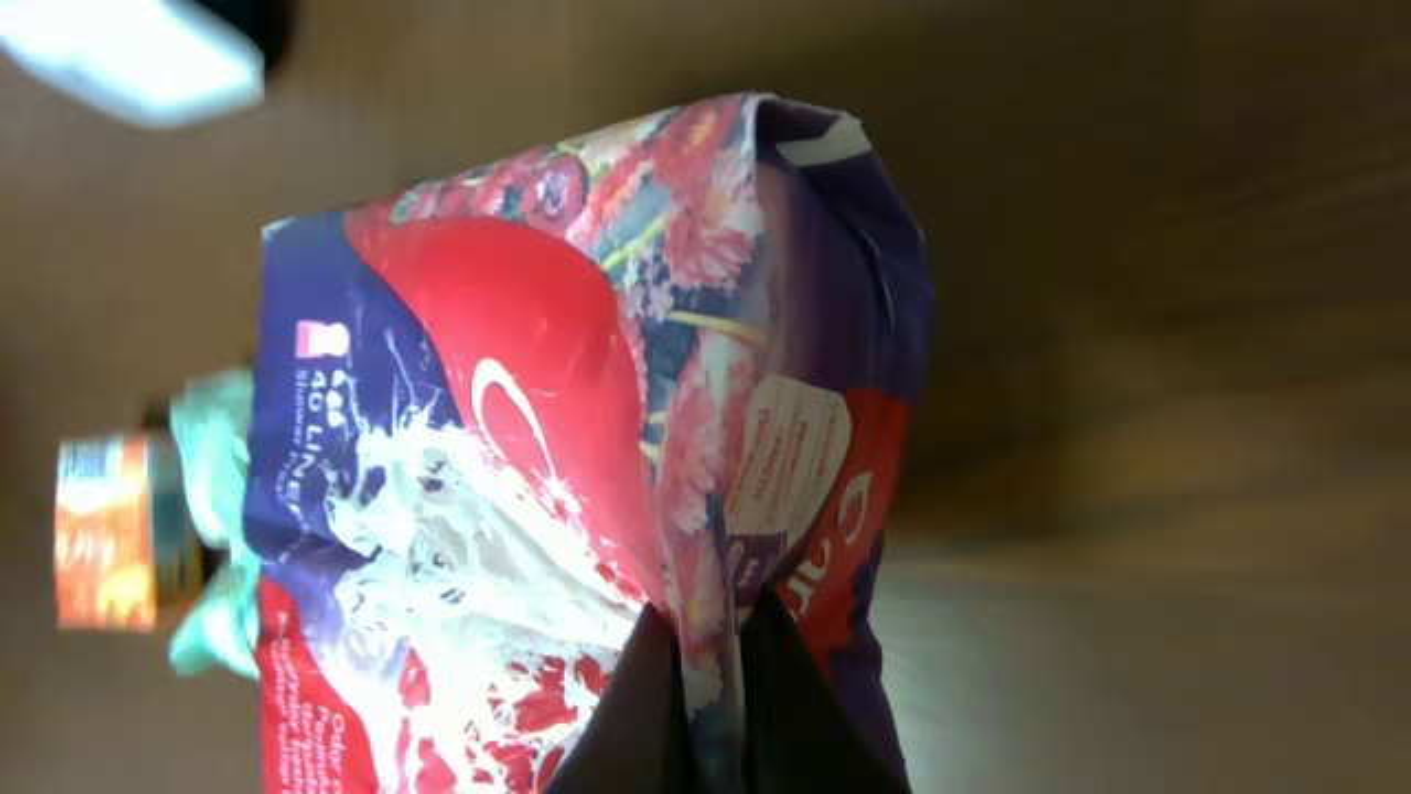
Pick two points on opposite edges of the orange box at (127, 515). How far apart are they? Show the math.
Physical span ~ 7.7 cm
Opposite edges: (127, 435), (127, 629)
Span in pixels = 629 - 435 = 194 px
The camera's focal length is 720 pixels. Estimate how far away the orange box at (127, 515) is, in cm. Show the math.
Depth = focal length * physical span / span in pixels = 720 * 7.7 / 194 = 28.6 cm
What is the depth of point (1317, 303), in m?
0.152
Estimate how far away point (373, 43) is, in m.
0.264
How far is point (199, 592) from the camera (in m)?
0.295
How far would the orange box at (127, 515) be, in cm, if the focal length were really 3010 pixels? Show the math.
Depth = focal length * physical span / span in pixels = 3010 * 7.7 / 194 = 119.5 cm
